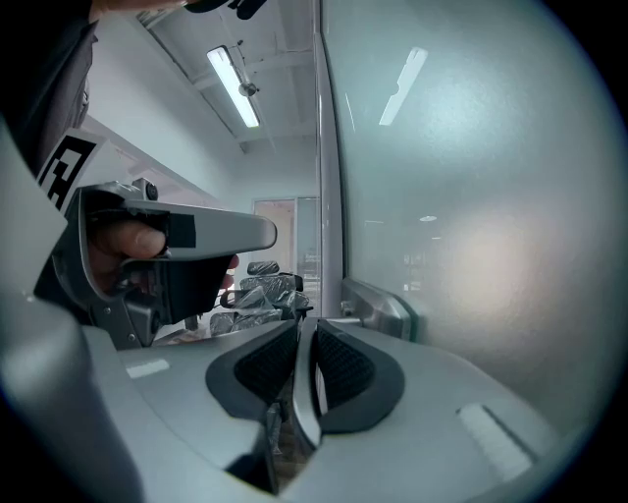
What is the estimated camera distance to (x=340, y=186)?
26.7cm

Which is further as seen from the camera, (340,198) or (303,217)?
(303,217)

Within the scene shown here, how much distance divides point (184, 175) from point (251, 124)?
53.12 inches

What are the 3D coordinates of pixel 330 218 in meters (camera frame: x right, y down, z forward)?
(0.036, -0.056, 0.264)

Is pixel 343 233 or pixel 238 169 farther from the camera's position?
pixel 238 169

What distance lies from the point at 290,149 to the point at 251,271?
10.050 ft

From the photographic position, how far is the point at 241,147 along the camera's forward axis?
314.9cm

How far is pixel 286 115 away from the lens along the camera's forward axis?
2.340 metres

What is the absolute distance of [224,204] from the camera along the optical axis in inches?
116.31

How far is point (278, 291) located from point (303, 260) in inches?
65.14

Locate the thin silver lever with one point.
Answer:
(299, 368)

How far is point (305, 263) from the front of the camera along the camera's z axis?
3.179 metres

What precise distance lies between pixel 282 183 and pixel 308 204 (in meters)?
0.795

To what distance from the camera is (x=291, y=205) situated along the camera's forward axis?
3.242 metres

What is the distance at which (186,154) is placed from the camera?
1.780m

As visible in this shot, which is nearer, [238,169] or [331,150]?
[331,150]

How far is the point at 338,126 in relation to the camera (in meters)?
0.281

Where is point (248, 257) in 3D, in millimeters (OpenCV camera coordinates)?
(-1399, 194, 3231)

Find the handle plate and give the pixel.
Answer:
(378, 307)
